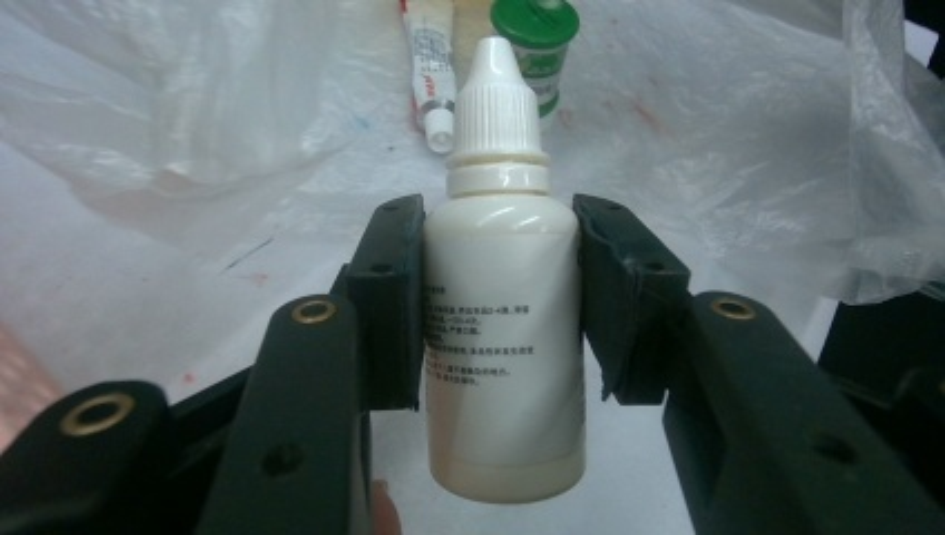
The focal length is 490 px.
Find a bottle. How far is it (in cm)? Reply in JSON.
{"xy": [502, 335], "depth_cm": 8.0}
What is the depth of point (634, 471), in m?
0.165
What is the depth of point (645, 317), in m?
0.071
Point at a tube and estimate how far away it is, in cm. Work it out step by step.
Location: (431, 67)
Edges: (412, 77), (453, 76)
Size in the image = sqrt((453 - 412)^2 + (77 - 76)^2) = 41 px
Actual size ≈ 2.0 cm
Distance from the camera = focal length * actual size / size in the image = 490 * 2.0 / 41 = 23.9 cm
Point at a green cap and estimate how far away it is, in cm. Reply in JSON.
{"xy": [536, 34], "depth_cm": 20.4}
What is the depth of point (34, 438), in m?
0.053
